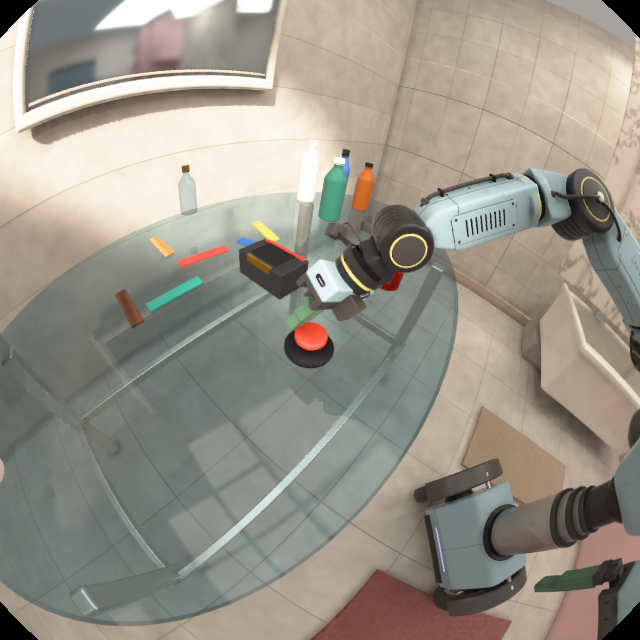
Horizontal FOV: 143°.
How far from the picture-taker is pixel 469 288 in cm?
203.4

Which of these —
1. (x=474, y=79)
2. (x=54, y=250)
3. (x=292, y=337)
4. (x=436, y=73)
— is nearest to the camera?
(x=292, y=337)

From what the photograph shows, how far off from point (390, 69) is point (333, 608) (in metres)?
3.14

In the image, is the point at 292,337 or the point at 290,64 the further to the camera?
the point at 290,64

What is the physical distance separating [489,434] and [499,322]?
1109 millimetres

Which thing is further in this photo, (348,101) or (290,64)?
(348,101)

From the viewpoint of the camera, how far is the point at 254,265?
1.611ft

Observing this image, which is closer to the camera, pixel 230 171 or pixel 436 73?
pixel 230 171

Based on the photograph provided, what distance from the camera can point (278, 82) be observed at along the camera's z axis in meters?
0.86

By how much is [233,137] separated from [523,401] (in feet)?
7.28

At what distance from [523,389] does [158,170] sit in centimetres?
235.1

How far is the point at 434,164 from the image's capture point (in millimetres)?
1742

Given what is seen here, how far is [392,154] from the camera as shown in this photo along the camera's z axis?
6.293 ft

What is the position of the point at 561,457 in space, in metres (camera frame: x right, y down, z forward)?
(1.549, 0.882, 0.949)

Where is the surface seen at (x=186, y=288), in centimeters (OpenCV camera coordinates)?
(-27.3, -6.5, 47.5)

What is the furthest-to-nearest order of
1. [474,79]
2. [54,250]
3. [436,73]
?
[436,73] → [474,79] → [54,250]

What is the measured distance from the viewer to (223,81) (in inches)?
25.03

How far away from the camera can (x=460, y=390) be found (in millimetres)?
1269

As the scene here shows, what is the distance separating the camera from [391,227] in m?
0.27

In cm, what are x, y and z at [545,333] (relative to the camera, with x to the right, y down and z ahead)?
(164.7, 9.9, 136.6)

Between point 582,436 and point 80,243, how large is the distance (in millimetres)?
3114

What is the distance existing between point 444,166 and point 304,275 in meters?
2.12

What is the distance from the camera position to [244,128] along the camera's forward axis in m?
0.93
